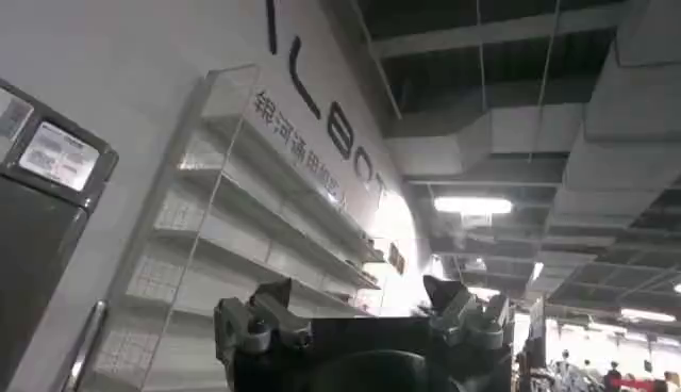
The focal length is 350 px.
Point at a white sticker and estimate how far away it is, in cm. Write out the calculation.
Location: (57, 157)
Endpoints: (49, 178), (70, 135)
Span in pixels = √((70 − 49)² + (178 − 135)²) = 48 px
True span ≈ 8.3 cm
Distance = focal length × true span ÷ span in pixels = 350 × 8.3 ÷ 48 = 60.5 cm
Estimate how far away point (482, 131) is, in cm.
536.3
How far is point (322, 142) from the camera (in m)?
3.576
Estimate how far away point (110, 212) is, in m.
1.652
